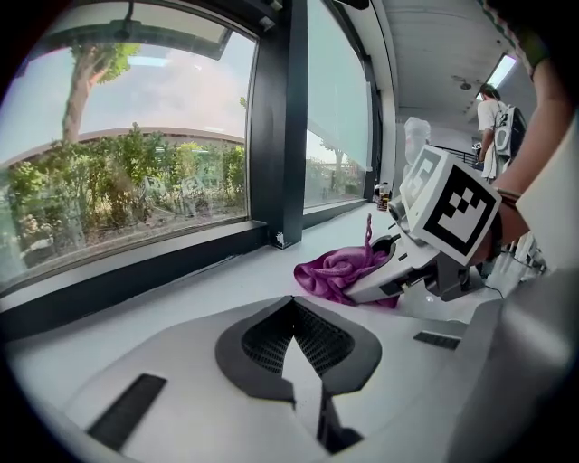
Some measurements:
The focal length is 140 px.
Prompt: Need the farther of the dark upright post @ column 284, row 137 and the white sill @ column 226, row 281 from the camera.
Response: That's the dark upright post.

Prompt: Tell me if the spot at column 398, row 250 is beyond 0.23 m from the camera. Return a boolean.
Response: false

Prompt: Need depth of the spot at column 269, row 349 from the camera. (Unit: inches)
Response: About 2.7 in from the camera.

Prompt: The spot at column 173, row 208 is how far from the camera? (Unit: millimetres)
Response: About 218 mm.

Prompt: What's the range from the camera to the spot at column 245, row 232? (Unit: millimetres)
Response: 263 mm.

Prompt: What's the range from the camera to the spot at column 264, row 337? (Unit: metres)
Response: 0.067 m from the camera.

